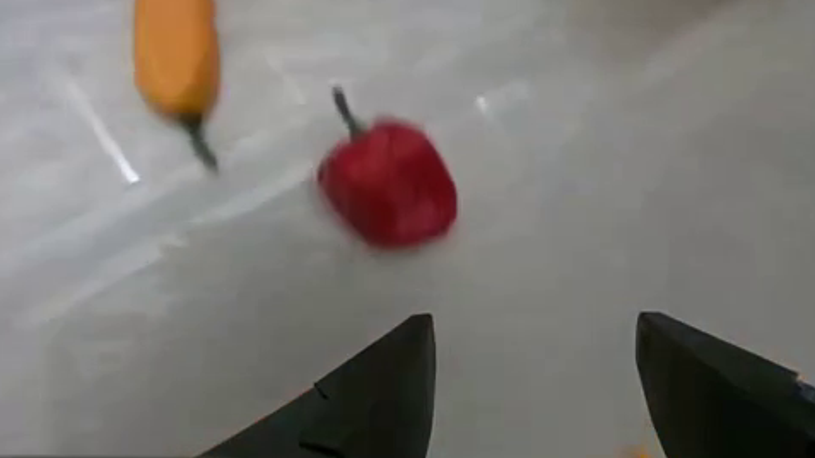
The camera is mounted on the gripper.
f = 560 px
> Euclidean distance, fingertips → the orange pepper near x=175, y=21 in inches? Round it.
It measures 4 inches.
